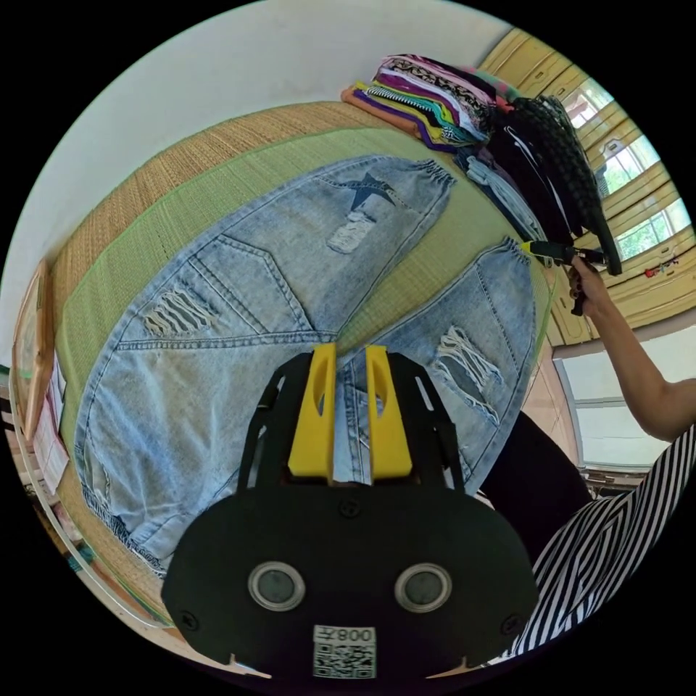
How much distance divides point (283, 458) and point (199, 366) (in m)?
0.169

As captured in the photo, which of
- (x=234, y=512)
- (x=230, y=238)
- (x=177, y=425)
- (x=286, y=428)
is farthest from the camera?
(x=230, y=238)

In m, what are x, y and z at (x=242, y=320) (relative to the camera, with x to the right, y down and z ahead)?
(-0.114, -0.037, 0.191)

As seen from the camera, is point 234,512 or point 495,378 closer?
point 234,512

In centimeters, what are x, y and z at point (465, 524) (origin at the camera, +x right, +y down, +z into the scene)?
(3.2, 4.8, 4.1)

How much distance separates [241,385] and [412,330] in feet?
0.629

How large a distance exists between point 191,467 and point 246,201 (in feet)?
1.095

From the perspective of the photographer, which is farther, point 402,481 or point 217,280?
point 217,280

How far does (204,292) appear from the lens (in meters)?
0.185

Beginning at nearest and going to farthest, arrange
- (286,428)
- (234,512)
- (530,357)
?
(234,512), (286,428), (530,357)

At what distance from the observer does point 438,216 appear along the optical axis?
0.952 ft

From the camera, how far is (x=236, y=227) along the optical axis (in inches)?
8.02

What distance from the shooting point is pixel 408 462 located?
6.4cm

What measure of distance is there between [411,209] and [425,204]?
44 mm

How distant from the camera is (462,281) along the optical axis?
26.8 cm

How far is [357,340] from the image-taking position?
21.4cm

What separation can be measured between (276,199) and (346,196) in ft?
0.335

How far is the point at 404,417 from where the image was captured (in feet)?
0.261

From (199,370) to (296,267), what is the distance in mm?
151

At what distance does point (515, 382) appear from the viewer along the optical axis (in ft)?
0.853

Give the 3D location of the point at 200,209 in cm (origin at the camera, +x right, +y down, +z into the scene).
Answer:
(-22.5, -21.6, 20.3)

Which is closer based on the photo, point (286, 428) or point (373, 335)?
point (286, 428)

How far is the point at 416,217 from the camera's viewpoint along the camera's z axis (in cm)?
27.1
